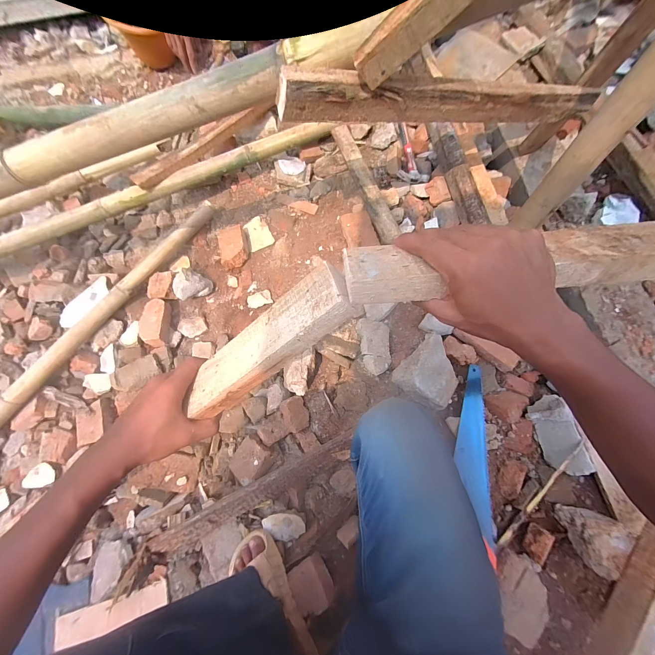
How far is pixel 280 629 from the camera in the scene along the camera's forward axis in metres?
0.470

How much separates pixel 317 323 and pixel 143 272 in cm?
83.0

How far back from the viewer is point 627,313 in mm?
680

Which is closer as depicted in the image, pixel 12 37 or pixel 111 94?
pixel 111 94

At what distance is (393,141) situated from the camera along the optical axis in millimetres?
947

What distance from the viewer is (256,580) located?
53.0 cm

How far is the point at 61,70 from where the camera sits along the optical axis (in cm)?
112.5

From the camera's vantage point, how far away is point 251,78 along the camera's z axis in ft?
1.403

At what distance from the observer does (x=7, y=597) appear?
0.215m

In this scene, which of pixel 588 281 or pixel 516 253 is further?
pixel 588 281

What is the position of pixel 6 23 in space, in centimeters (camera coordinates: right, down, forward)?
(-135.7, -128.4, 117.7)

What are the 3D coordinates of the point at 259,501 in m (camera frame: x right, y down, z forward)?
(-0.155, 0.395, 0.633)

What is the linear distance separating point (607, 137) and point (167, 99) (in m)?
0.727

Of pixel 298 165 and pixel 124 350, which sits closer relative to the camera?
pixel 124 350

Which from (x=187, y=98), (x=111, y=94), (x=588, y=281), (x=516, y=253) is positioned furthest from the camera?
(x=111, y=94)

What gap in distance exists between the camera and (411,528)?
34.6cm

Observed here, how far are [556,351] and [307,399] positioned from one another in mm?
577

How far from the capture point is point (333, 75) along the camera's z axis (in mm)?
431

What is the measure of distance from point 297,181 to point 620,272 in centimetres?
90.7

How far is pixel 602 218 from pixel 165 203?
1348mm

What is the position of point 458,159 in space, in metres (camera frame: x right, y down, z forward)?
(0.382, -0.491, 0.812)

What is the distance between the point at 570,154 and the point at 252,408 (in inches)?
34.38

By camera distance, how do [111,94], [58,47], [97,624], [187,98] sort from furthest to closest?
[58,47]
[111,94]
[97,624]
[187,98]
